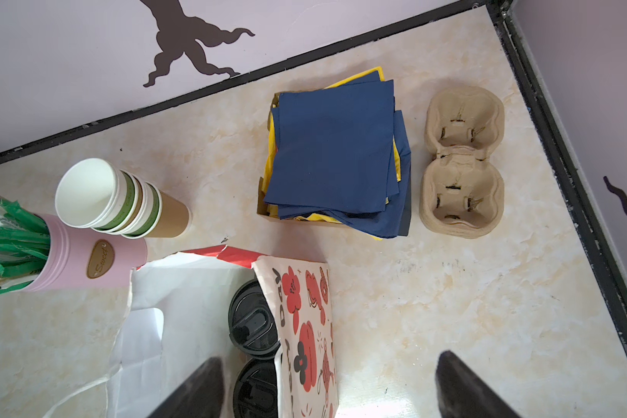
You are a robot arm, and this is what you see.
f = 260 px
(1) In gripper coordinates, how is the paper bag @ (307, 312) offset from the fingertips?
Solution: left: 2.1cm, down: 11.2cm, forward: 13.6cm
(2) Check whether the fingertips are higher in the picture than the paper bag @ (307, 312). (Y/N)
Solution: N
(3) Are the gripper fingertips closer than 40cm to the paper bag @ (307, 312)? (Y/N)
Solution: Y
